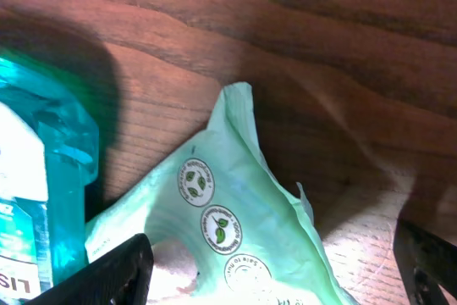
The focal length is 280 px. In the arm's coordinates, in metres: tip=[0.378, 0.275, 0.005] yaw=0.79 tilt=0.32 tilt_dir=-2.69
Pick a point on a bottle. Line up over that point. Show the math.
Bottle: at (46, 127)
Spot straight below the gripper: (265, 252)
Offset right in the picture ≈ -0.072 m
Offset up in the picture ≈ 0.041 m
Picture right, in the arm's axes = (cos(yaw), sin(yaw)) = (cos(0.79), sin(0.79)) = (0.704, 0.710)
Picture up, in the arm's axes = (-sin(yaw), cos(yaw)) = (-0.710, 0.704)
Move = offset right × picture right + offset up × picture up = -0.072 × (0.704, 0.710) + 0.041 × (-0.710, 0.704) = (-0.080, -0.022) m
Target = tip + move = (0.378, 0.275) + (-0.080, -0.022) = (0.298, 0.253) m
Distance to move = √((-0.080)² + (-0.022)²) = 0.083 m
Lined up before the move (within 0.02 m)? 0.083 ≥ 0.02, so no
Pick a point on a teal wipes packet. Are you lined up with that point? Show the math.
Teal wipes packet: at (211, 202)
Spot straight below the gripper: (265, 252)
Offset right in the picture ≈ -0.012 m
Offset up in the picture ≈ 0.025 m
Picture right, in the arm's axes = (cos(yaw), sin(yaw)) = (cos(0.79), sin(0.79)) = (0.704, 0.710)
Picture up, in the arm's axes = (-sin(yaw), cos(yaw)) = (-0.710, 0.704)
Move = offset right × picture right + offset up × picture up = -0.012 × (0.704, 0.710) + 0.025 × (-0.710, 0.704) = (-0.026, 0.009) m
Target = tip + move = (0.378, 0.275) + (-0.026, 0.009) = (0.352, 0.284) m
Distance to move = √((-0.026)² + 0.009²) = 0.028 m
Lined up (within 0.02 m)? 0.028 ≥ 0.02, so no
